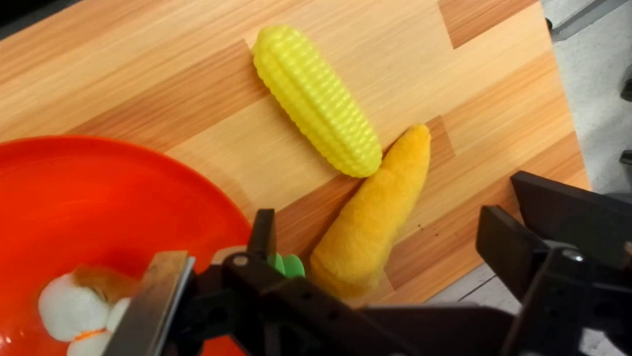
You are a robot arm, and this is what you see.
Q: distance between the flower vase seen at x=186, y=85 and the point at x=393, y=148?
No flower vase in view
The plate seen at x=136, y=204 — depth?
Approximately 194 mm
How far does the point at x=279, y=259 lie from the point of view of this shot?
Approximately 202 mm
